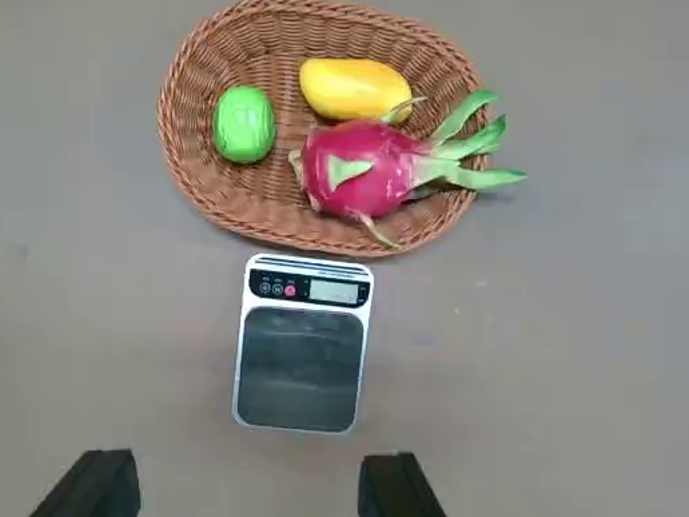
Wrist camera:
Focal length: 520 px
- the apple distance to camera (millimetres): 519
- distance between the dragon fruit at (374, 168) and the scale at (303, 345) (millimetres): 220
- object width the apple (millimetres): 65
